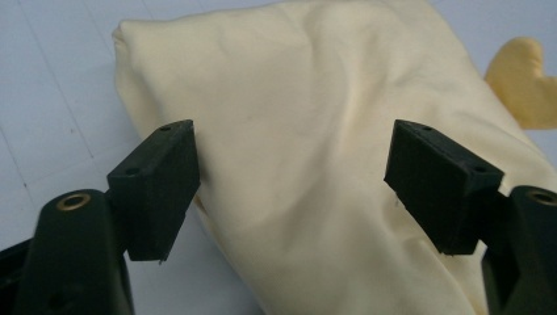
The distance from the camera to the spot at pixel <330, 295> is 8.9 centimetres.
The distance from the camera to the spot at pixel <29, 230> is 12.6 centimetres.
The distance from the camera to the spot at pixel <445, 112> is 12.9 centimetres.
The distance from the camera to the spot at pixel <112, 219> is 6.6 centimetres.
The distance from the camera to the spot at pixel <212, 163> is 9.6 centimetres.
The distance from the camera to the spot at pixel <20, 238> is 12.4 centimetres.
